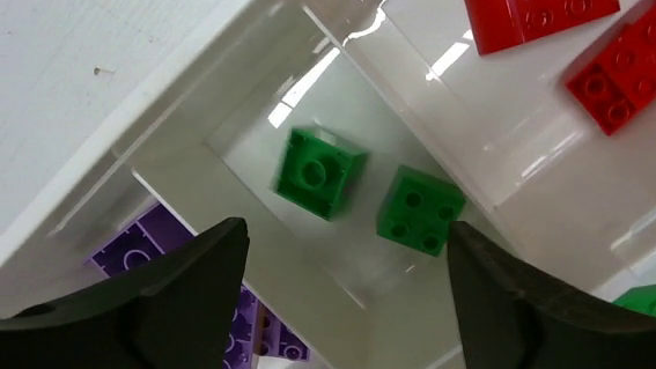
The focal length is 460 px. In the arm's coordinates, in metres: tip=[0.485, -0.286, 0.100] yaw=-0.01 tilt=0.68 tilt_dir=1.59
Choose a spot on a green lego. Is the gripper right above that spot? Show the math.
Green lego: at (319, 174)
Where the gripper would land: (355, 184)
Offset right in the picture ≈ -0.015 m
Offset up in the picture ≈ 0.008 m
Picture right, in the arm's axes = (cos(yaw), sin(yaw)) = (cos(-0.01), sin(-0.01)) = (1.000, -0.010)
Picture up, in the arm's axes = (-sin(yaw), cos(yaw)) = (0.010, 1.000)
Move = offset right × picture right + offset up × picture up = -0.015 × (1.000, -0.010) + 0.008 × (0.010, 1.000) = (-0.015, 0.008) m
New position = tip + move = (0.485, -0.286) + (-0.015, 0.008) = (0.470, -0.278) m
Distance to move = √((-0.015)² + 0.008²) = 0.017 m
Lined up (within 0.02 m)? 0.017 < 0.02, so yes
